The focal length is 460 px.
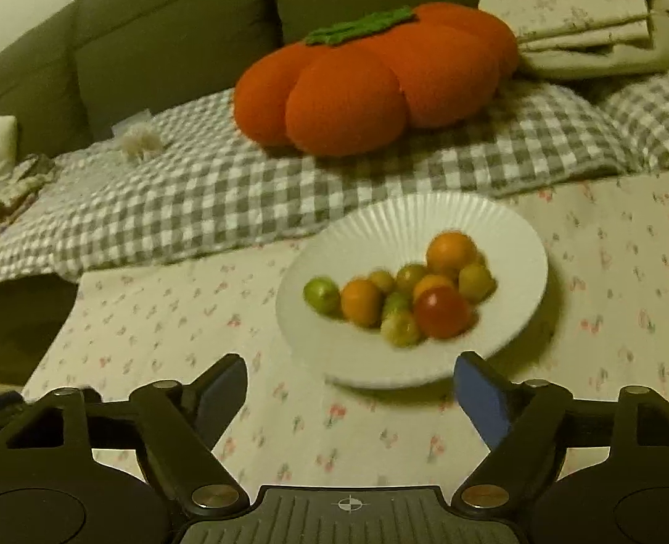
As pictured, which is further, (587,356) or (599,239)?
(599,239)

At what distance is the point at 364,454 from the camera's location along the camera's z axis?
0.934 feet

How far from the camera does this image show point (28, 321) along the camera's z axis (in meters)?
0.711

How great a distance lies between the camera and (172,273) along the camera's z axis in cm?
52.8

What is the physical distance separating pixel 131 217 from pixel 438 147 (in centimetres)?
39.2

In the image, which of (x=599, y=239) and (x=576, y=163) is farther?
(x=576, y=163)

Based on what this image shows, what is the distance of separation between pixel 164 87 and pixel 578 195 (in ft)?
3.031

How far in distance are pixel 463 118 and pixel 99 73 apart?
3.235ft

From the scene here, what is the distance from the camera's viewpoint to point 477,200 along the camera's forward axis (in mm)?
386

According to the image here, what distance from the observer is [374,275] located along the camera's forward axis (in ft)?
1.215

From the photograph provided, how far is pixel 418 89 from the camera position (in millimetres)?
425

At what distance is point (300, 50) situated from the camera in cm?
51.6

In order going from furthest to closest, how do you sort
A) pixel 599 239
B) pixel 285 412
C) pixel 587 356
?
pixel 599 239, pixel 285 412, pixel 587 356

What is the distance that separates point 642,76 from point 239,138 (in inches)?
22.36

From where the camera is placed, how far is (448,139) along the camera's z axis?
0.473 m

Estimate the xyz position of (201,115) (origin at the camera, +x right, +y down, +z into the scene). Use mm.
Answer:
(-260, -301, 833)

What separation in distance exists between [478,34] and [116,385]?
52.9 cm

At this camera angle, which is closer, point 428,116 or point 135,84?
point 428,116

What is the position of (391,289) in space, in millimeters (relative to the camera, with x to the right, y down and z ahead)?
(45, 14, 365)

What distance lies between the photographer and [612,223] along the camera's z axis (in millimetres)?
364

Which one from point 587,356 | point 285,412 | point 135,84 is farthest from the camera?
point 135,84

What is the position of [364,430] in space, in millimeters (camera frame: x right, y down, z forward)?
(20, 107, 299)

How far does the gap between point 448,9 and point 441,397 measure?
456 millimetres
